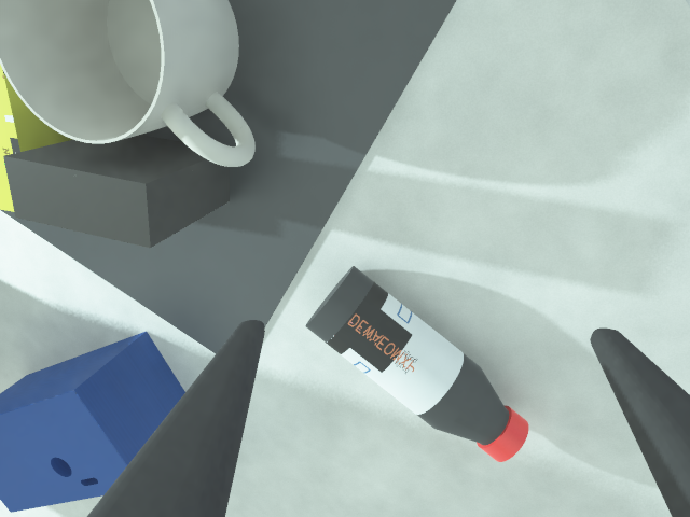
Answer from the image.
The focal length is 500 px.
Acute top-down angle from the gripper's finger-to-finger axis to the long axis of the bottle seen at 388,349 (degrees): 35
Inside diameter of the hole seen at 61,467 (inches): 0.7
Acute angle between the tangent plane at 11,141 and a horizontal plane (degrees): 0
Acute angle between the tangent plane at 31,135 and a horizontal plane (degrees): 90
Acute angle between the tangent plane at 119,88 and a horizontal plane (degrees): 84
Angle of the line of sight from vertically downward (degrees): 29
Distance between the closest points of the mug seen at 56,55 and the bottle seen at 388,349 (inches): 3.2
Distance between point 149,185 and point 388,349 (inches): 5.8
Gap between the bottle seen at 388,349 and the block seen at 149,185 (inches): 3.4
